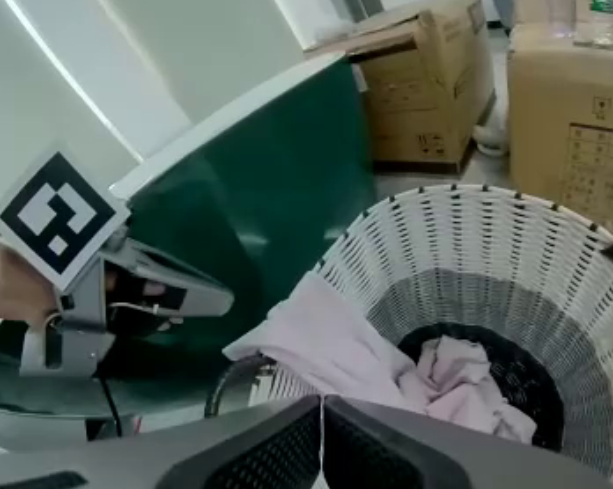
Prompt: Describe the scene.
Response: A pale pink cloth hangs over the rim of a white and grey woven basket, with part of it bunched up inside. Next to the basket is a dark green surface with a pale edge, and cardboard boxes stand in the background. A second hand-held gripper with a black and white square marker is at the left.

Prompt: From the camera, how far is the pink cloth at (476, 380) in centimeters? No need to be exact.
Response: 38 centimeters.

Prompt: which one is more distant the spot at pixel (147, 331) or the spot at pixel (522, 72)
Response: The spot at pixel (522, 72).

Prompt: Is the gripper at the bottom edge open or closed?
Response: It looks closed.

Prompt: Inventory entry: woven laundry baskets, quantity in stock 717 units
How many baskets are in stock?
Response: There are 717 units in stock.

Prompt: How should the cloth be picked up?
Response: Pinch a fold and lift gently.

